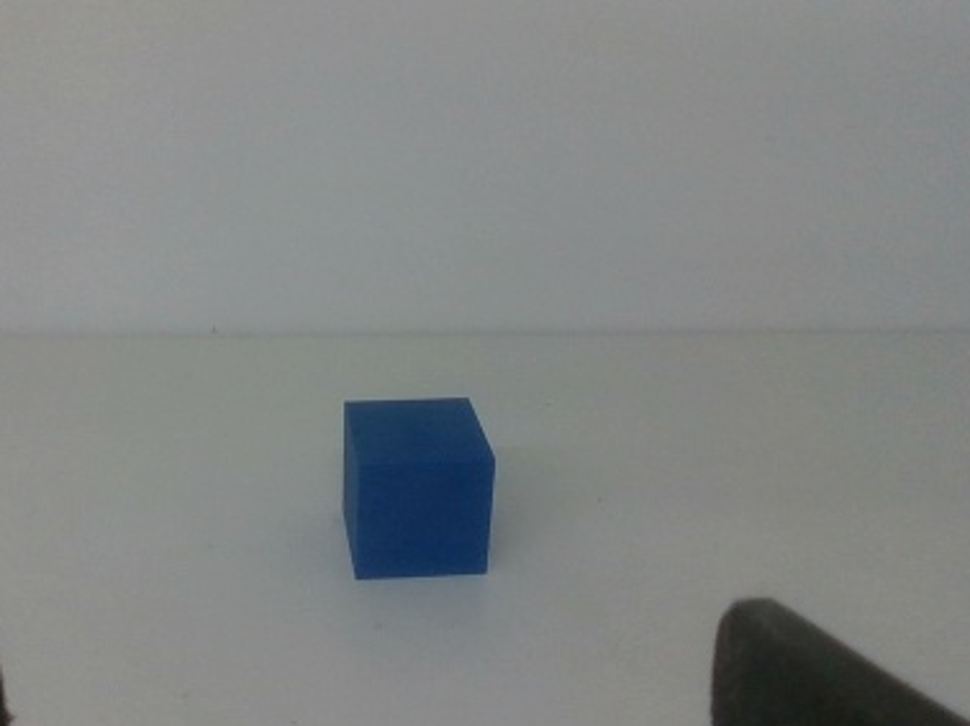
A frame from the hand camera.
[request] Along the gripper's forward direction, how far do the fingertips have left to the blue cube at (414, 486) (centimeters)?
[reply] Approximately 27.5 cm
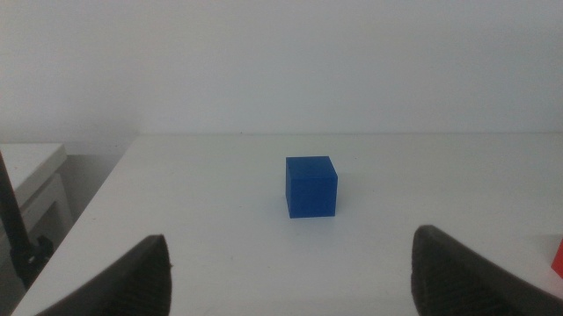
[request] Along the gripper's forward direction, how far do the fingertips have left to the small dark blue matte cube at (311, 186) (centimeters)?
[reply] Approximately 27.6 cm
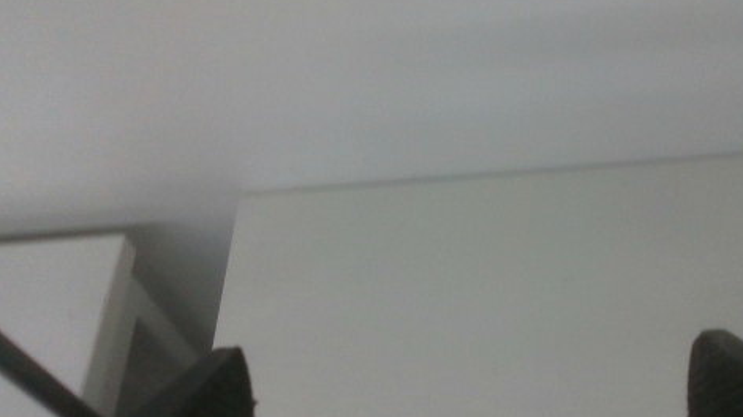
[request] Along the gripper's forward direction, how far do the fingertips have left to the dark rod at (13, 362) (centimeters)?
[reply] Approximately 26.1 cm
